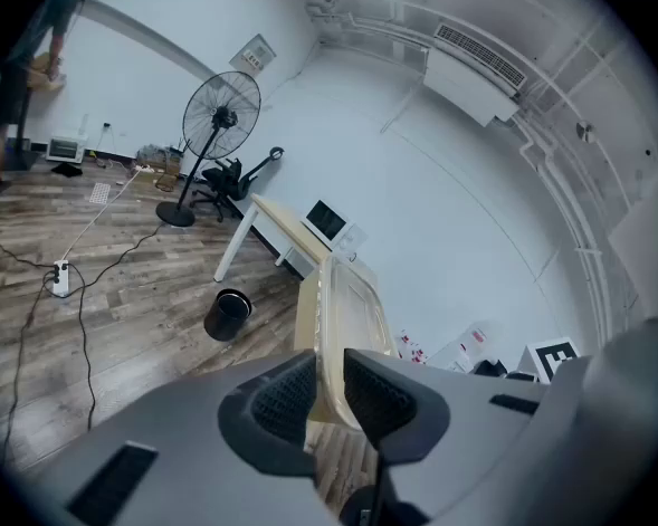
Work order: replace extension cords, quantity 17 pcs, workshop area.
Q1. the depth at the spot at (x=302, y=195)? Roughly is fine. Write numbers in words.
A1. two hundred eleven centimetres

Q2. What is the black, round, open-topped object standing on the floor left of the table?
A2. A trash bin

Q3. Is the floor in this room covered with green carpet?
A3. No, the floor has a wood-plank look.

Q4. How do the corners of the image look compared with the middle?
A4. Dark, nearly black

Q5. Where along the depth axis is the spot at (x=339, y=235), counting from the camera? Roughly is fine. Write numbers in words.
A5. one hundred sixteen centimetres

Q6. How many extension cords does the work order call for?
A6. 17 pcs

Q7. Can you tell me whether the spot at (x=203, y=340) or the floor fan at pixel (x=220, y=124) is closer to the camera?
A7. the spot at (x=203, y=340)

